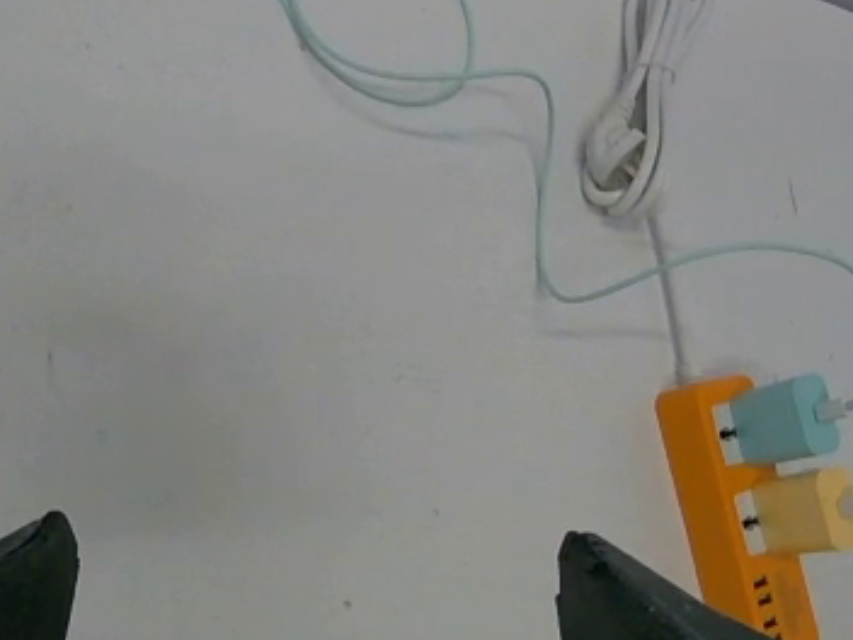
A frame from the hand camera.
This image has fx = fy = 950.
| the yellow plug at pixel (800, 515) - width | 1.9 inches |
| the teal adapter at pixel (774, 418) width, estimated | 2.0 inches |
